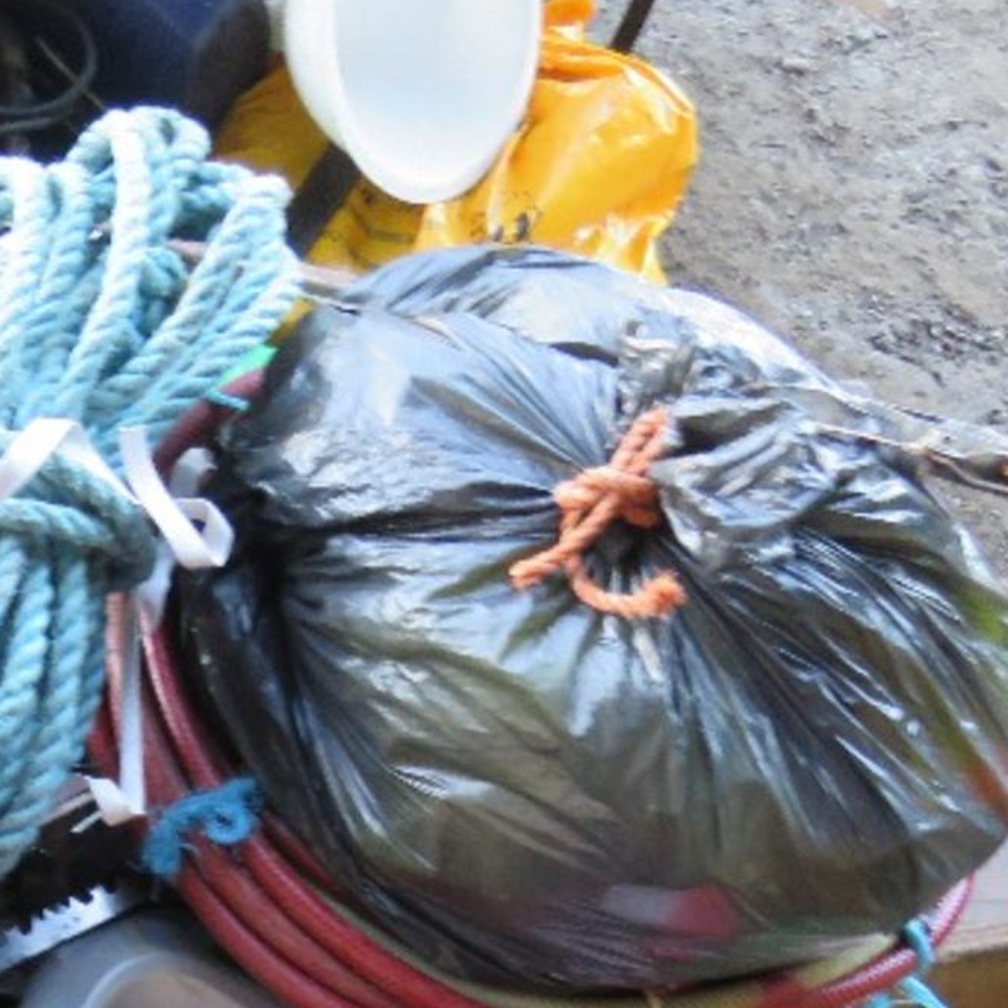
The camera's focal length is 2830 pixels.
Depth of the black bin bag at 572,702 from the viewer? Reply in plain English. The distance between the lens and the black bin bag at 572,702 is 113.3 cm.
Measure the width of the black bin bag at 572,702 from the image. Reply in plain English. The estimated width of the black bin bag at 572,702 is 35.9 cm.
